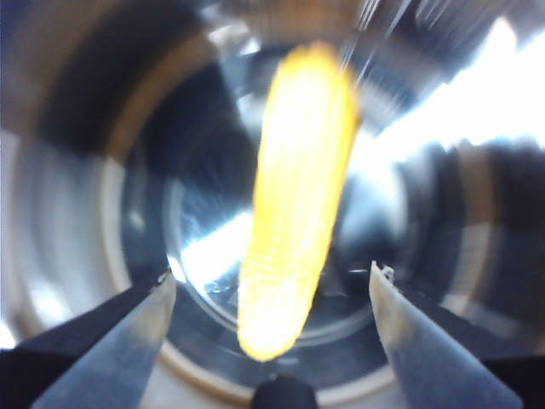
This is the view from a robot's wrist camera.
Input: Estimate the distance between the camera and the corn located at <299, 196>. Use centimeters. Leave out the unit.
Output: 16.3
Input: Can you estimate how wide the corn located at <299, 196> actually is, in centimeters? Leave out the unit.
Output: 3.9
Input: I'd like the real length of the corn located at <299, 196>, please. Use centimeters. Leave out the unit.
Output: 15.1
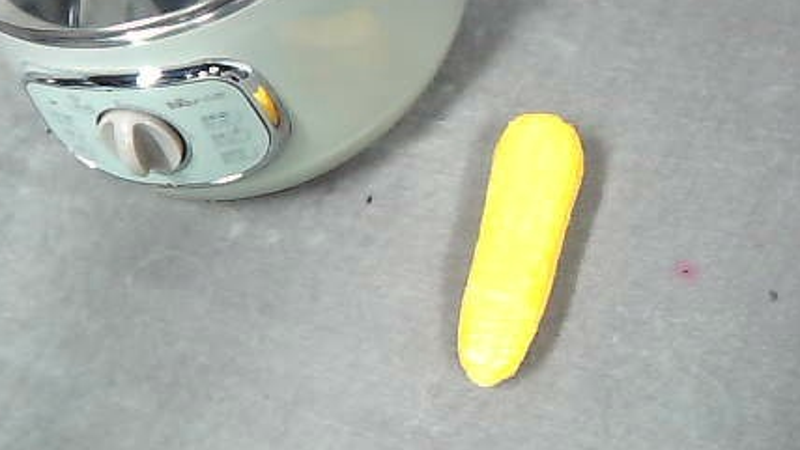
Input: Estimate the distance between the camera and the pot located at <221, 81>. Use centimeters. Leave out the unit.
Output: 35.0
